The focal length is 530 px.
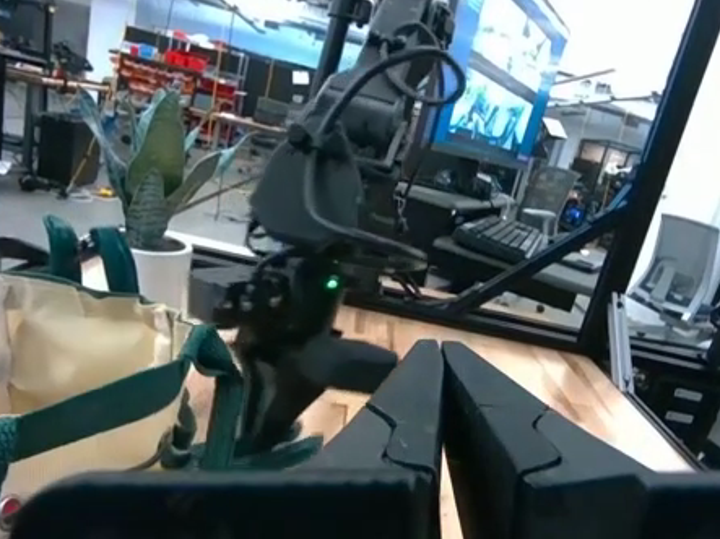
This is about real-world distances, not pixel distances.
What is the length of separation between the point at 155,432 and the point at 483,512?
0.173 m

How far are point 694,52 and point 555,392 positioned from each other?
457 millimetres

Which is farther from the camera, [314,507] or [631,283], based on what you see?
[631,283]

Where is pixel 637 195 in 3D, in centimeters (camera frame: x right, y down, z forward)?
(40.5, -10.8, 74.1)

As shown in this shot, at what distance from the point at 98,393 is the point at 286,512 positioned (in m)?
0.177

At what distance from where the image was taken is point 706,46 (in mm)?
614

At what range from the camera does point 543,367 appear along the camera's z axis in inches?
28.07

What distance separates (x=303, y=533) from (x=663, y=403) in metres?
0.967

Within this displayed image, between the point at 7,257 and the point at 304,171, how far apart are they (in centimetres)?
47.8

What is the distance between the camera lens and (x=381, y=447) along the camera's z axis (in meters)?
0.063

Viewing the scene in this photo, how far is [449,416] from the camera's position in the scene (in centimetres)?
8.7

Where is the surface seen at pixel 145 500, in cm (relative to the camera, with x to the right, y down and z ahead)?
(-1.4, 1.6, 3.6)

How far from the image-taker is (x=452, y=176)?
4.299 ft

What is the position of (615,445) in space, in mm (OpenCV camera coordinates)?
(275, 190, 547)

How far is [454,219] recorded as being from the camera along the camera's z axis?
1.092 metres

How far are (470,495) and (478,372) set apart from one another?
0.019 metres

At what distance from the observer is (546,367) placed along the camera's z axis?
0.716 meters

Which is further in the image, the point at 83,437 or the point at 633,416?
the point at 633,416

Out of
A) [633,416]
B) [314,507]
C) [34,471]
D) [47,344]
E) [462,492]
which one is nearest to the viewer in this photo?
[314,507]

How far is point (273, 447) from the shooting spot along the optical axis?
385mm

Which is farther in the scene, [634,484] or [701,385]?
[701,385]

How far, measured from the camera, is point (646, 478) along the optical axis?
35mm

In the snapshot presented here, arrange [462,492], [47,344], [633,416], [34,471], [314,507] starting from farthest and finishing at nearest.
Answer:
[633,416]
[47,344]
[34,471]
[462,492]
[314,507]
